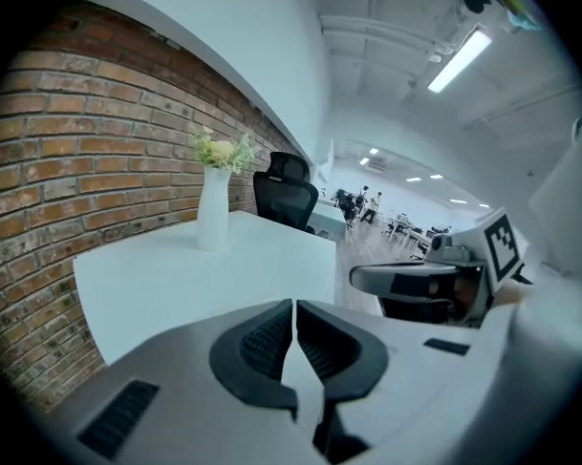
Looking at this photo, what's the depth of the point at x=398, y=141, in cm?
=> 211.8
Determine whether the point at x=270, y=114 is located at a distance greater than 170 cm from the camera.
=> No
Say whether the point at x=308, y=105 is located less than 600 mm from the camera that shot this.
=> No
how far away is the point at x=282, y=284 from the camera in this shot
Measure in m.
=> 0.363
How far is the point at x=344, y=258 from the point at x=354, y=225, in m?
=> 2.819
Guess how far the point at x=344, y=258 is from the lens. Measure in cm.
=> 243.5
